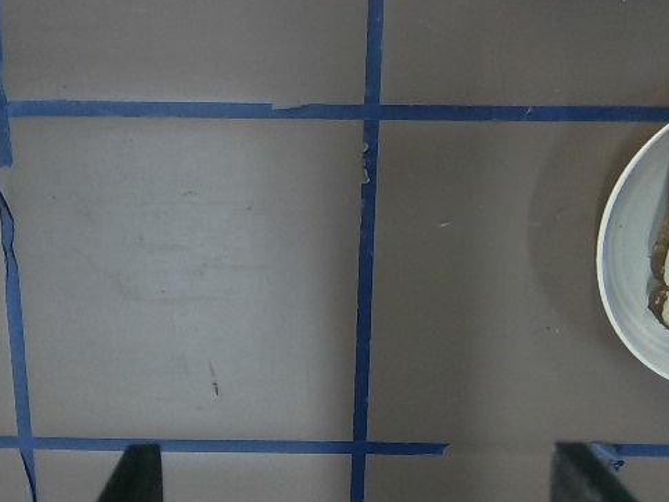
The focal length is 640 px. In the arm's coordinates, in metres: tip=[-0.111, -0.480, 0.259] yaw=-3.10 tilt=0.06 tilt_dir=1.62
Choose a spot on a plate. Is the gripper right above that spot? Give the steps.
Plate: pixel (633, 214)
Going straight down, the gripper lands at: (322, 244)
Gap right in the image ≈ 0.206 m
Gap up in the image ≈ 0.015 m
Image right, in the arm's axes = (cos(yaw), sin(yaw)) = (cos(-3.10), sin(-3.10)) = (-0.999, -0.042)
Image up, in the arm's axes = (-sin(yaw), cos(yaw)) = (0.042, -0.999)
Move = gap right × image right + gap up × image up = 0.206 × (-0.999, -0.042) + 0.015 × (0.042, -0.999) = (-0.205, -0.024) m
New position = tip + move = (-0.111, -0.480) + (-0.205, -0.024) = (-0.316, -0.504) m
Distance to move = √((-0.205)² + (-0.024)²) = 0.206 m
Lined up (within 0.02 m)? 0.206 ≥ 0.02, so no
